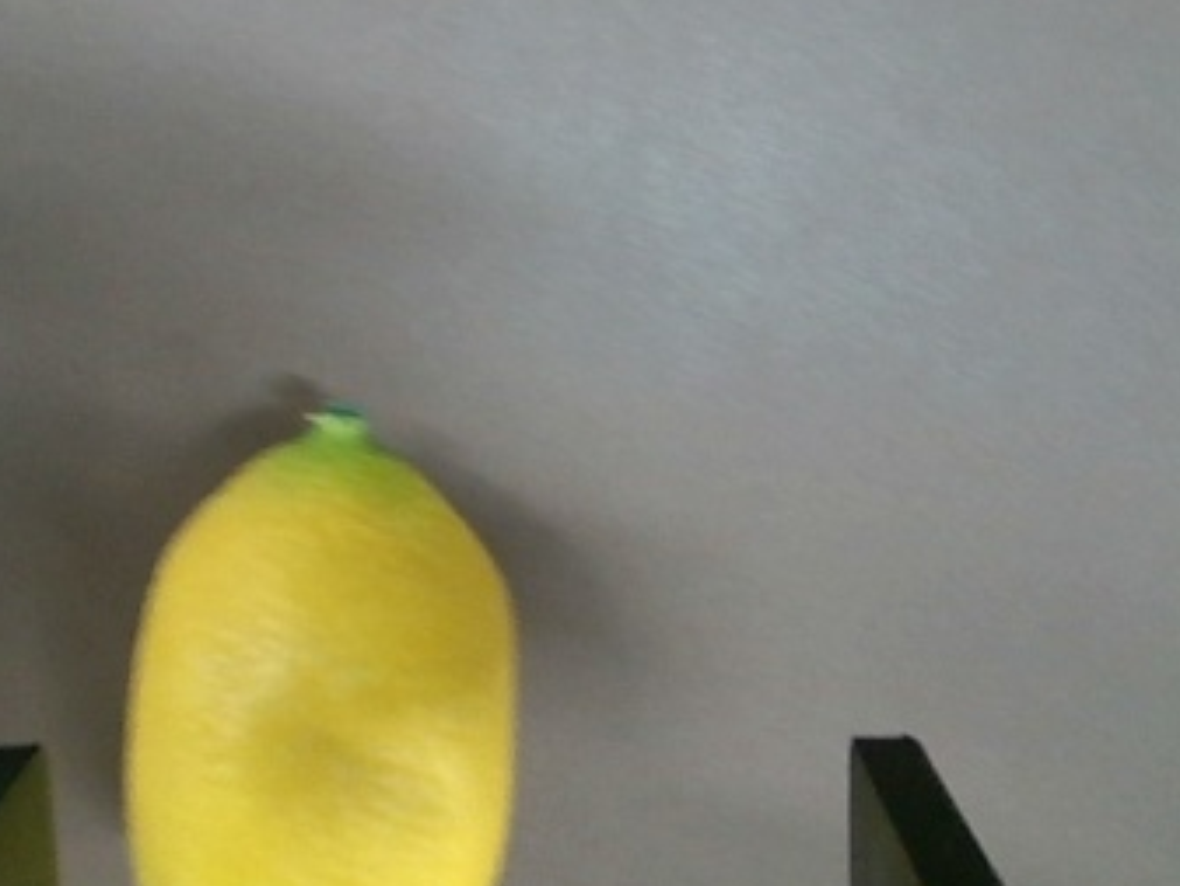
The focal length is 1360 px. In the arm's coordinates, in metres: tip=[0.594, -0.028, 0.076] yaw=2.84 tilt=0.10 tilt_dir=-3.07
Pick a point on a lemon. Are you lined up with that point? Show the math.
Lemon: at (320, 667)
Going straight down, the gripper lands at: (449, 689)
Gap right in the picture ≈ -0.017 m
Gap up in the picture ≈ 0.005 m
Picture right, in the arm's axes = (cos(yaw), sin(yaw)) = (cos(2.84), sin(2.84)) = (-0.955, 0.297)
Picture up, in the arm's axes = (-sin(yaw), cos(yaw)) = (-0.297, -0.955)
Move = gap right × picture right + gap up × picture up = -0.017 × (-0.955, 0.297) + 0.005 × (-0.297, -0.955) = (0.015, -0.010) m
Target = tip + move = (0.594, -0.028) + (0.015, -0.010) = (0.609, -0.038) m
Length of the move = √(0.015² + (-0.010)²) = 0.018 m
Lined up (within 0.02 m)? 0.018 < 0.02, so yes
